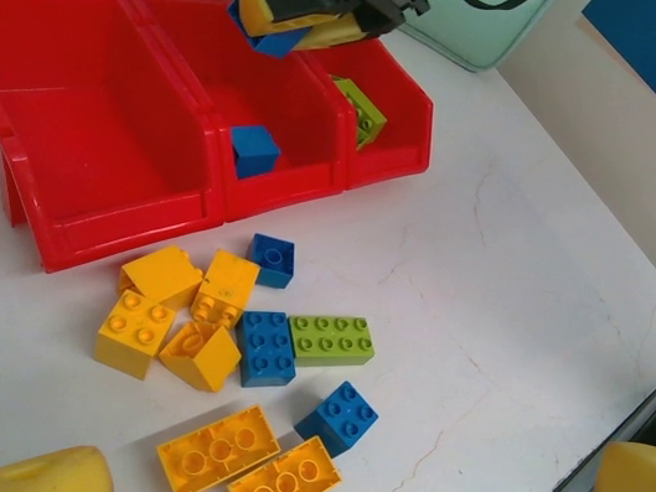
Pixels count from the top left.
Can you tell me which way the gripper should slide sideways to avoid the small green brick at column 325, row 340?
Right

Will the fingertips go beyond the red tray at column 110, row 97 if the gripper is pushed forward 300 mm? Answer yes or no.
No

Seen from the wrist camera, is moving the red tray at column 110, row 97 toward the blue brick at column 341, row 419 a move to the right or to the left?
Right

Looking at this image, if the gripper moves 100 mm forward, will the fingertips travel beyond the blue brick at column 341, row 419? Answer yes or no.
No

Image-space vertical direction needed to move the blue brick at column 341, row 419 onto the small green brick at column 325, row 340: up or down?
Up

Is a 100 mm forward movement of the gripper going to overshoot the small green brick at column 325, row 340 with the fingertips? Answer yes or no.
No

